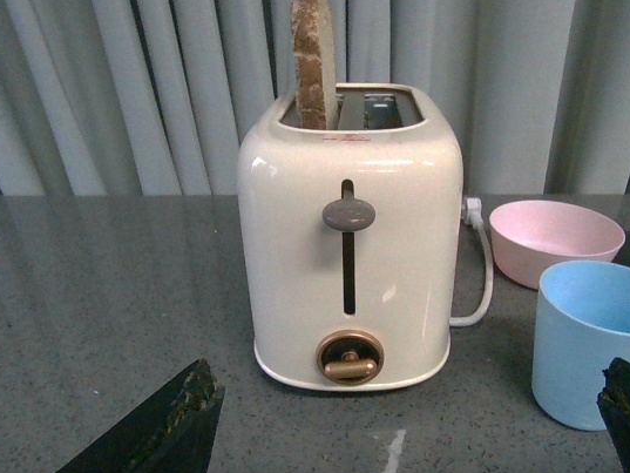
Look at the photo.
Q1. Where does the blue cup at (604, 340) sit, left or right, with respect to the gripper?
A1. right

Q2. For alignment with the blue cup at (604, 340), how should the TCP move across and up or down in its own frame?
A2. right: 11.6 centimeters, then down: 8.1 centimeters

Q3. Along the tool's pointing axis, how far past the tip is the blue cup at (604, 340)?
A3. 10.8 centimeters

